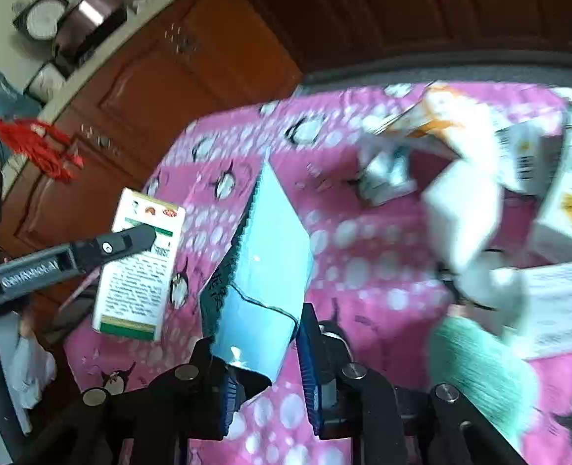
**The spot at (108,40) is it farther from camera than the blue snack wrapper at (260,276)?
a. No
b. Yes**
b.

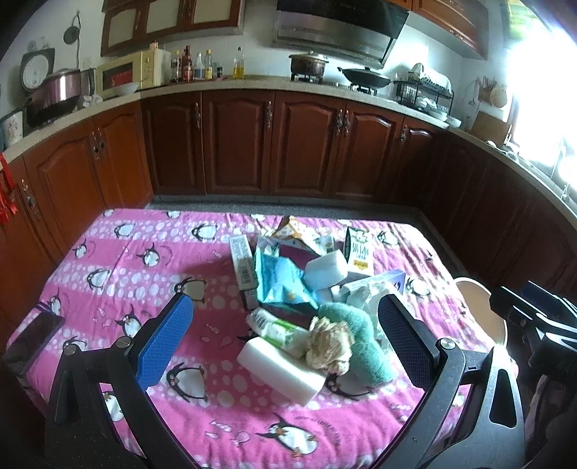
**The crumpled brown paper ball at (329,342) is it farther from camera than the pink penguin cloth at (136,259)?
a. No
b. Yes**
a.

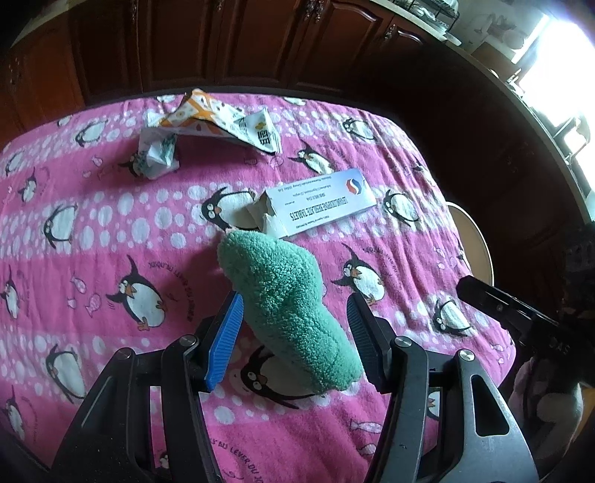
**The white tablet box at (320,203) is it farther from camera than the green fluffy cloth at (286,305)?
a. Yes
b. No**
a.

